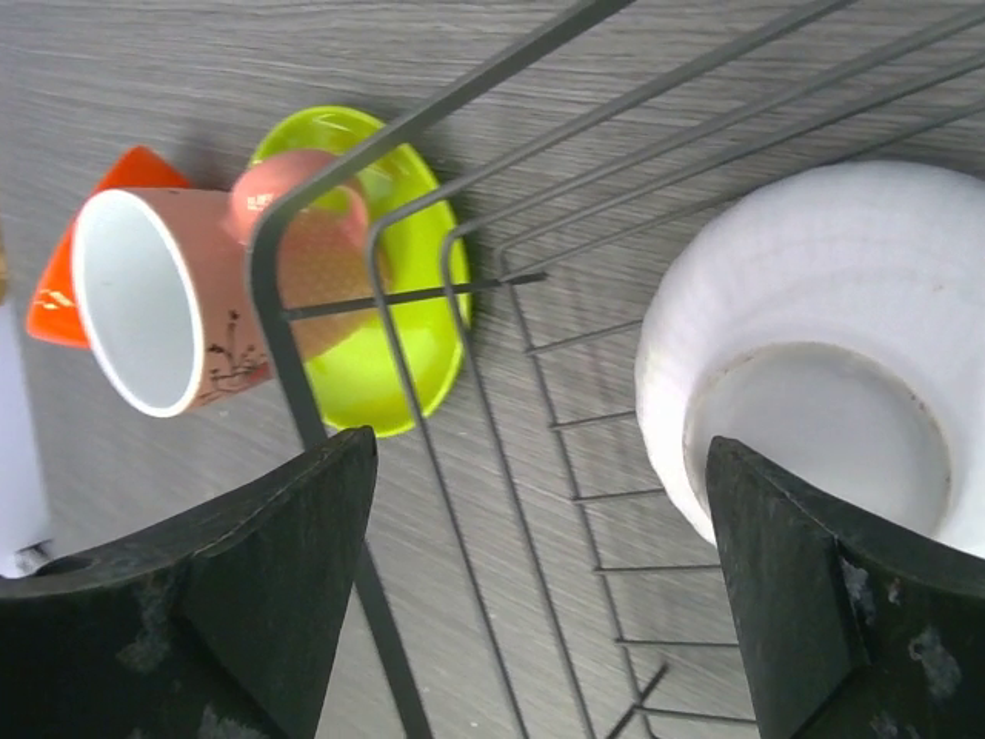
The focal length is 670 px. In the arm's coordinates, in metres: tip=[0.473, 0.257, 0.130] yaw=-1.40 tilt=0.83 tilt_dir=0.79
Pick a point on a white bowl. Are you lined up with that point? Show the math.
White bowl: pixel (879, 330)
Going straight down, the gripper lands at: (705, 360)
Gap right in the image ≈ 0.064 m
Gap up in the image ≈ 0.031 m
Image right, in the arm's axes = (cos(yaw), sin(yaw)) = (cos(-1.40), sin(-1.40)) = (0.170, -0.985)
Image up, in the arm's axes = (-sin(yaw), cos(yaw)) = (0.985, 0.170)
Move = gap right * image right + gap up * image up = 0.064 * (0.170, -0.985) + 0.031 * (0.985, 0.170) = (0.041, -0.058) m
Target = tip + move = (0.473, 0.257) + (0.041, -0.058) = (0.514, 0.199) m
Distance to move = sqrt(0.041^2 + (-0.058)^2) = 0.071 m
Lined up (within 0.02 m)? 0.071 >= 0.02, so no
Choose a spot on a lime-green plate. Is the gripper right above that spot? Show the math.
Lime-green plate: pixel (353, 373)
Going straight down, the gripper lands at: (705, 360)
Gap right in the image ≈ -0.178 m
Gap up in the image ≈ -0.028 m
Image right, in the arm's axes = (cos(yaw), sin(yaw)) = (cos(-1.40), sin(-1.40)) = (0.170, -0.985)
Image up, in the arm's axes = (-sin(yaw), cos(yaw)) = (0.985, 0.170)
Move = gap right * image right + gap up * image up = -0.178 * (0.170, -0.985) + (-0.028) * (0.985, 0.170) = (-0.058, 0.171) m
Target = tip + move = (0.473, 0.257) + (-0.058, 0.171) = (0.415, 0.428) m
Distance to move = sqrt((-0.058)^2 + 0.171^2) = 0.181 m
Lined up (within 0.02 m)? 0.181 >= 0.02, so no
